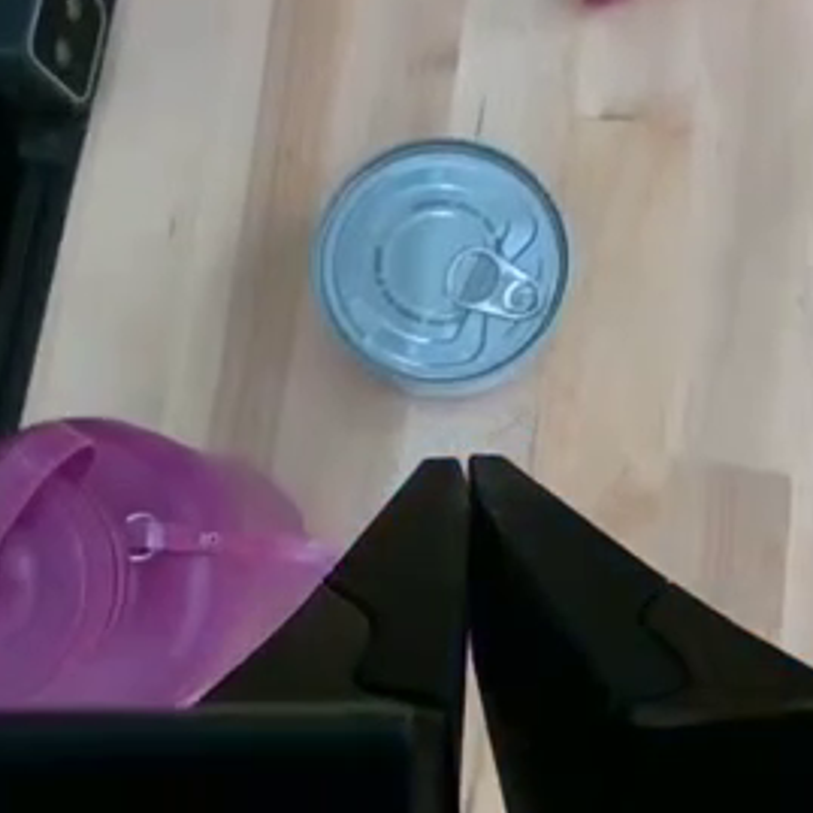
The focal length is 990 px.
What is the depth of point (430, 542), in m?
0.083
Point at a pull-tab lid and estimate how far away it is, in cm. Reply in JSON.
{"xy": [442, 234], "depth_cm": 33.2}
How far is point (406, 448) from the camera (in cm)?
34.8
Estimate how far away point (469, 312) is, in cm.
32.5
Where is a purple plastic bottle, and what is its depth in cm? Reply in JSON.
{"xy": [86, 560], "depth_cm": 17.5}
